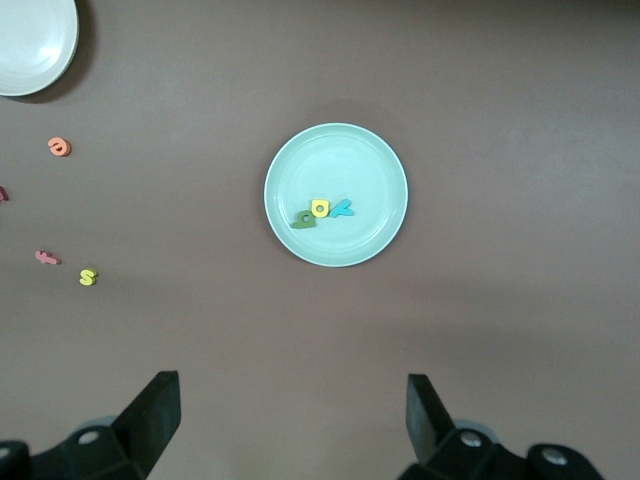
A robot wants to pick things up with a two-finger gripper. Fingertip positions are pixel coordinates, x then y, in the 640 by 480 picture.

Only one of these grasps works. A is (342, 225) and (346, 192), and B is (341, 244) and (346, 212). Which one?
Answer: A

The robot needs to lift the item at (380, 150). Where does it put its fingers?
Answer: [[325, 226], [328, 190]]

